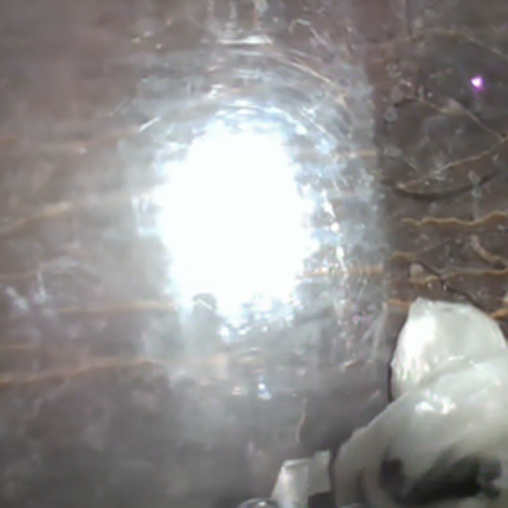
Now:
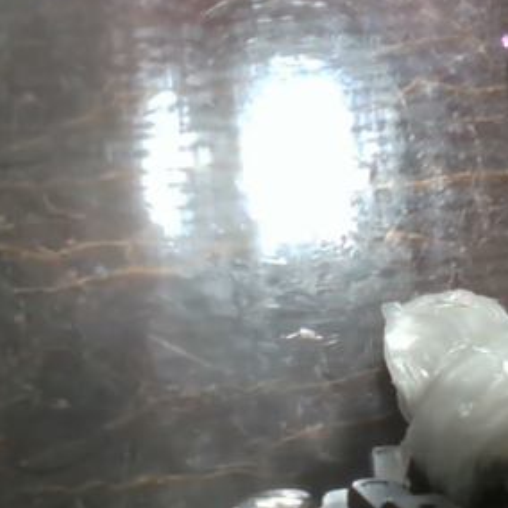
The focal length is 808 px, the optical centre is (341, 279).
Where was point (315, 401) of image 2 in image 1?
out of view
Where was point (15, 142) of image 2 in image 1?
out of view
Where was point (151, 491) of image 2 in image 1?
out of view
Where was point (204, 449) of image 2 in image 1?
out of view
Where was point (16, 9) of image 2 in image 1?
out of view
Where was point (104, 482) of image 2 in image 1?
out of view
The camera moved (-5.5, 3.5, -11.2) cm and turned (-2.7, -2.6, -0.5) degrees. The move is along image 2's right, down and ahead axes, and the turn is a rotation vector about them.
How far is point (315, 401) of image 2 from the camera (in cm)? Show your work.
In image 1: out of view, so can't triangulate
Depth ≈ 39.1 cm
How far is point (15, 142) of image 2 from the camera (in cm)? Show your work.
In image 1: out of view, so can't triangulate
Depth ≈ 38.7 cm
